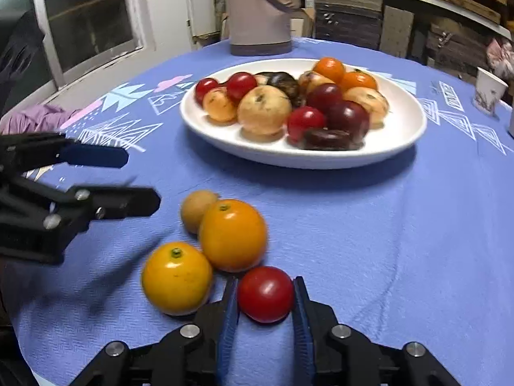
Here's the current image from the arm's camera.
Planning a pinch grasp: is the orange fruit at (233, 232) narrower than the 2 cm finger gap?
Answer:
No
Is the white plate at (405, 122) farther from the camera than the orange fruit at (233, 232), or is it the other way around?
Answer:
The white plate
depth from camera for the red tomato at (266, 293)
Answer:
10.7 cm
